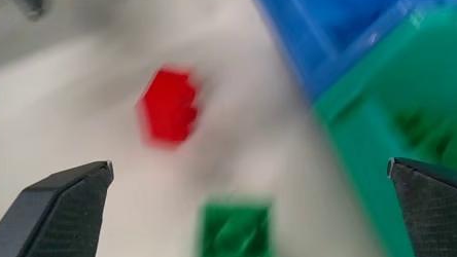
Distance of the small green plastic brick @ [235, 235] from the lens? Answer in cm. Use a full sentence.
In camera coordinates, the small green plastic brick @ [235, 235] has a depth of 17.1 cm.
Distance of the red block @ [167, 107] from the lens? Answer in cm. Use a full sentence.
In camera coordinates, the red block @ [167, 107] has a depth of 21.0 cm.
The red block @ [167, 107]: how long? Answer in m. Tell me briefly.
Along its longest axis, the red block @ [167, 107] measures 0.043 m.
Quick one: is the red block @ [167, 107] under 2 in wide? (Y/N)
Y
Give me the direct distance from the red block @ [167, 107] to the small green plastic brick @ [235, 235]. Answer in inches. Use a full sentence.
A straight line from the red block @ [167, 107] to the small green plastic brick @ [235, 235] would be 3.0 in long.
